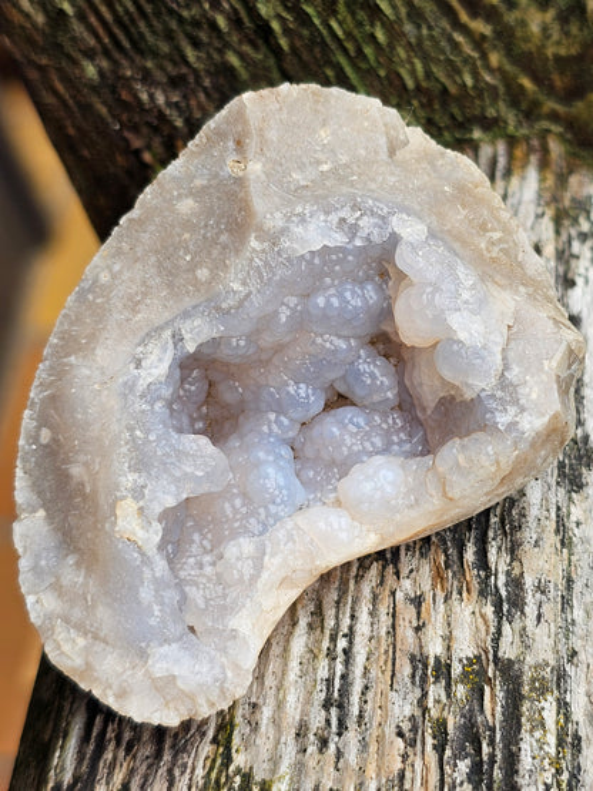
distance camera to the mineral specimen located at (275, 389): 7.1 in.
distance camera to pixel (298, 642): 7.0 in.
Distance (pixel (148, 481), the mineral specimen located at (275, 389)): 0.9 in.
